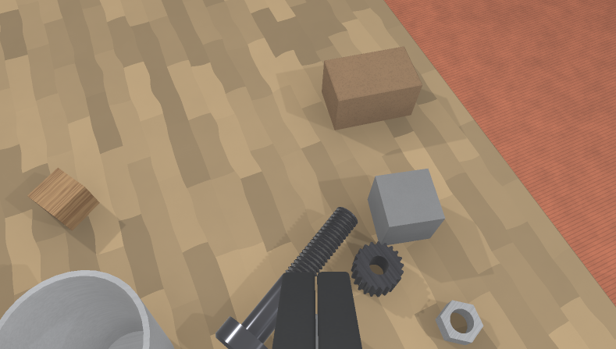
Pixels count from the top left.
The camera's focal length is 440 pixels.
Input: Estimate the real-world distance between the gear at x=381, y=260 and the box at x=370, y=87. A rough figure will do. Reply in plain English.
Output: Estimated: 139 mm.
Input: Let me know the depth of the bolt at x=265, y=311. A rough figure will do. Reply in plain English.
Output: 290 mm, roughly.
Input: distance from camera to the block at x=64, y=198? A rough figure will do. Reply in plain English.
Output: It's about 325 mm away.
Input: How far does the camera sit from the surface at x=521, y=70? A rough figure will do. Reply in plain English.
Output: About 1556 mm.
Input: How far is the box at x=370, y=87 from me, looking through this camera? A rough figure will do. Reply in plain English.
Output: 362 mm from the camera.
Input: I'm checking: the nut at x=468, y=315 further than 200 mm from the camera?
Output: Yes.
